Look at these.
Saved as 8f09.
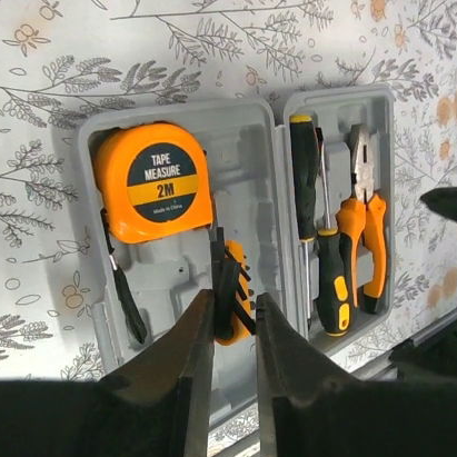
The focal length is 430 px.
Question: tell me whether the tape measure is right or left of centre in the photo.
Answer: left

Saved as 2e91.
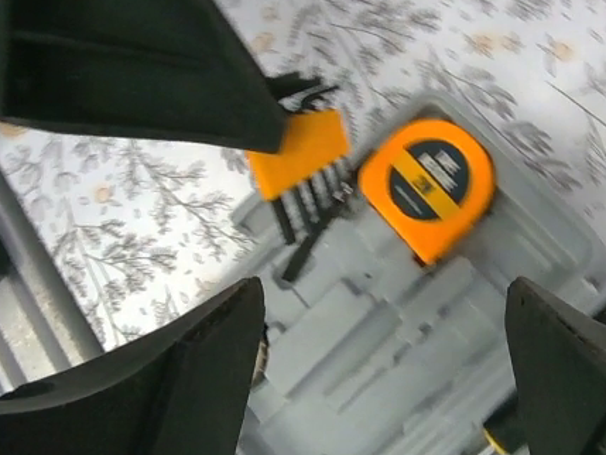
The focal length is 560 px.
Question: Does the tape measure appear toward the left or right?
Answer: right

